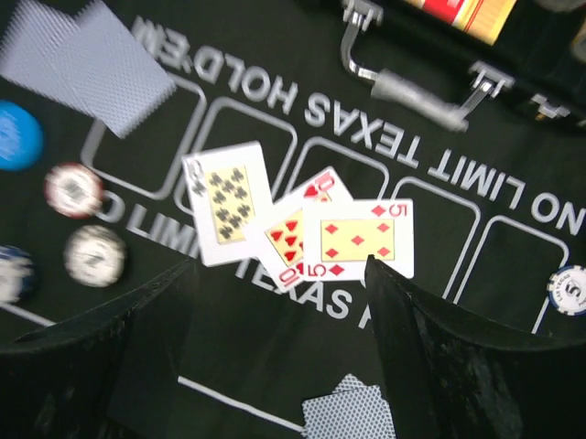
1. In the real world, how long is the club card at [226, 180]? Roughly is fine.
9 centimeters
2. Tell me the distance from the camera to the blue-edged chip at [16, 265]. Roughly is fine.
27 centimeters
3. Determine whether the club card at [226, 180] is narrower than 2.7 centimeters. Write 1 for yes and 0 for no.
0
